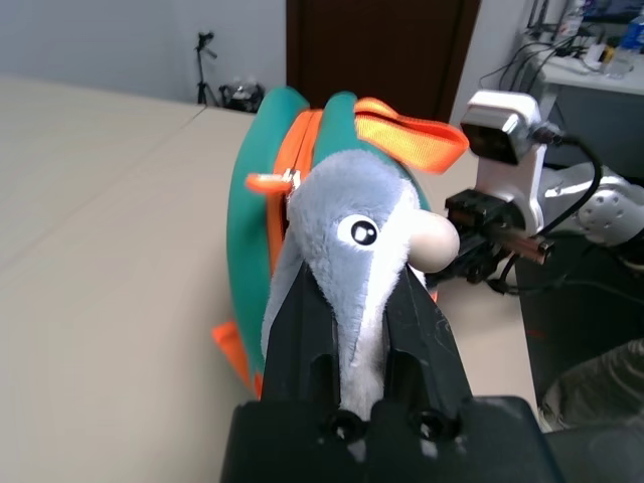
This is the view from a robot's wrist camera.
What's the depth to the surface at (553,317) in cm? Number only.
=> 146
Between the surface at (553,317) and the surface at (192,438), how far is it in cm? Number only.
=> 148
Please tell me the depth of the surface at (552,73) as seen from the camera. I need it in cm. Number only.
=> 135
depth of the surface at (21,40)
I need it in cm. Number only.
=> 148
